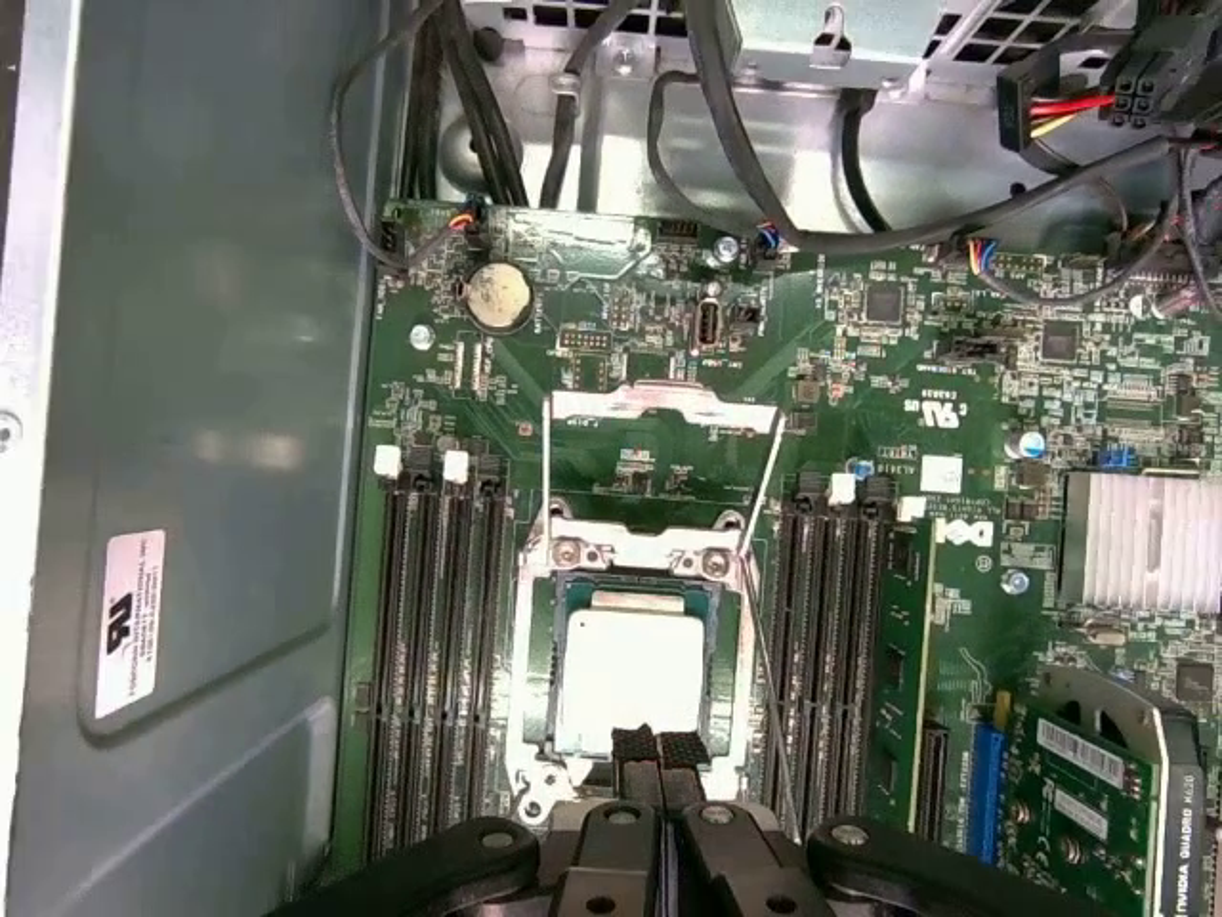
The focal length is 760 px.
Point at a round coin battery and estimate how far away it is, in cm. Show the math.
Position in the image: (499, 293)
Edges: (474, 273), (524, 323)
Span in pixels = √((524 − 474)² + (323 − 273)²) = 71 px
Real span ≈ 2.2 cm
Distance from the camera = focal length × real span ÷ span in pixels = 760 × 2.2 ÷ 71 = 23.5 cm
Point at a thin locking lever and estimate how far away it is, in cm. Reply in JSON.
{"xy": [760, 635], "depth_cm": 23.4}
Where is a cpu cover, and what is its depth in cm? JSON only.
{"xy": [661, 404], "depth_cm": 23.8}
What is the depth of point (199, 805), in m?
0.160
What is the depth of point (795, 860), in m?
0.100
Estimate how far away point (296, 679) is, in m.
0.206
